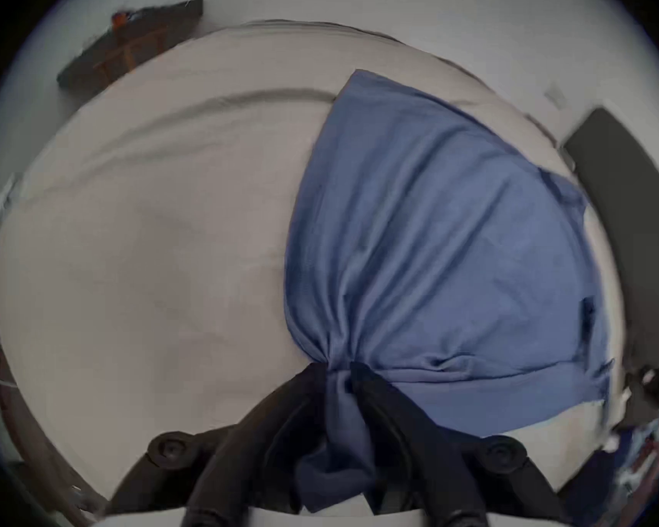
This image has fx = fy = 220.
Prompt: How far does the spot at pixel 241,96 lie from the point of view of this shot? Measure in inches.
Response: 7.9 inches.

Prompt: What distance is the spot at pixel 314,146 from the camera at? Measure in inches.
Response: 6.9 inches.

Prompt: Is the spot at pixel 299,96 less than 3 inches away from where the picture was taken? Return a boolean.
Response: False

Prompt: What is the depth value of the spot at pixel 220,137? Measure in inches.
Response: 6.6 inches.

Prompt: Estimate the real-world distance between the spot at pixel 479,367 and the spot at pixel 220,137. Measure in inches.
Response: 12.0 inches.

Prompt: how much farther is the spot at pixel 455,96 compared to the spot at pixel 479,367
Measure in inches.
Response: 8.5 inches.

